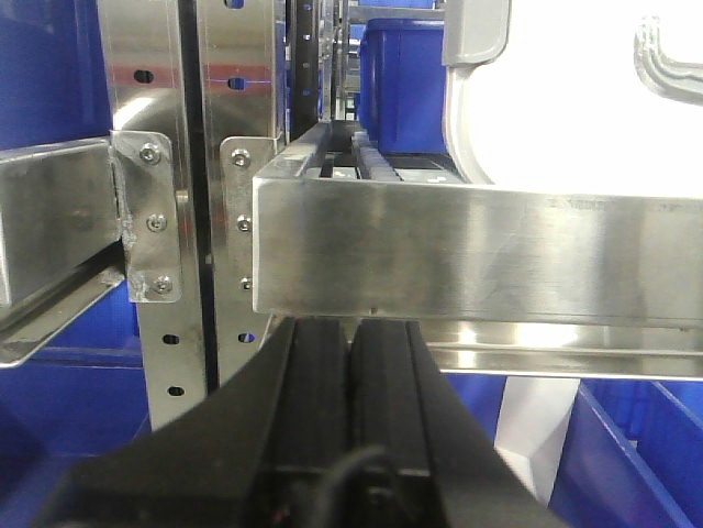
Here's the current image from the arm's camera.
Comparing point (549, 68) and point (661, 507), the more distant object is point (661, 507).
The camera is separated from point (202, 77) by 13in.
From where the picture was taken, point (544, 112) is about 12in away.
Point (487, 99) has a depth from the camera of 12in.
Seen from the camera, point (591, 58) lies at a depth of 12in.
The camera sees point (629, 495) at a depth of 30in.
